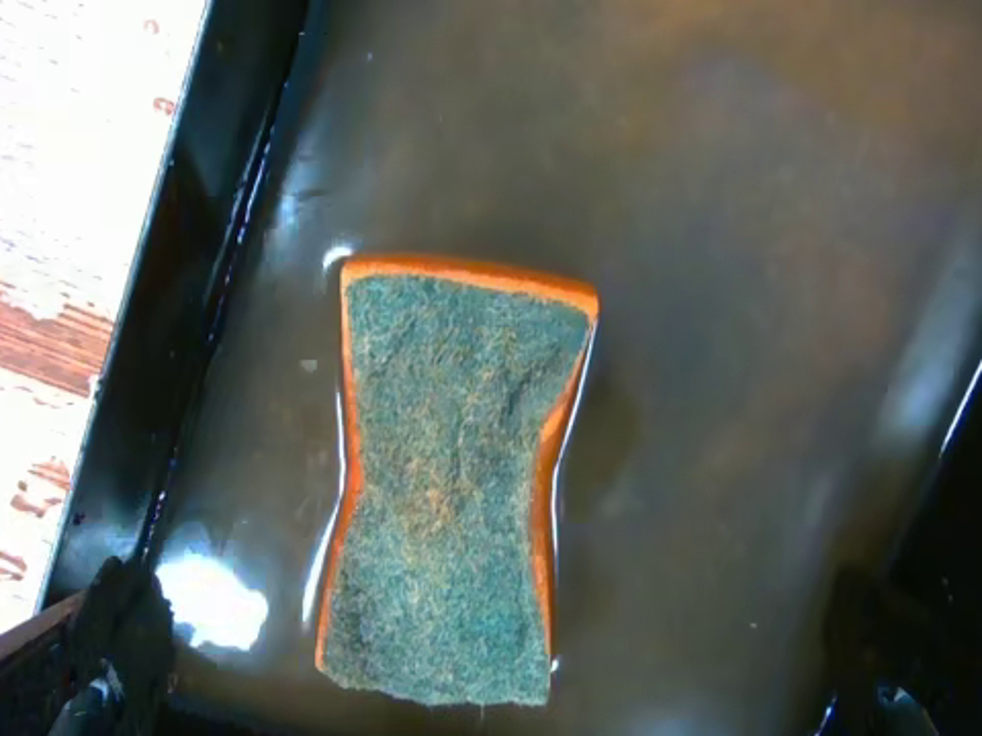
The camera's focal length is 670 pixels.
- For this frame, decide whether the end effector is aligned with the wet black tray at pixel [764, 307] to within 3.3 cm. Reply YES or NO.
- NO
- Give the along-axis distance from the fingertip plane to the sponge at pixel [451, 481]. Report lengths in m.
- 0.038 m
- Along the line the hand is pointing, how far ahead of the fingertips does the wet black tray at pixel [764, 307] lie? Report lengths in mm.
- 79 mm
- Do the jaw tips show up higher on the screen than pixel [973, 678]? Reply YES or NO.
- YES
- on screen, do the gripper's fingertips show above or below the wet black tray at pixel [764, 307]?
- below
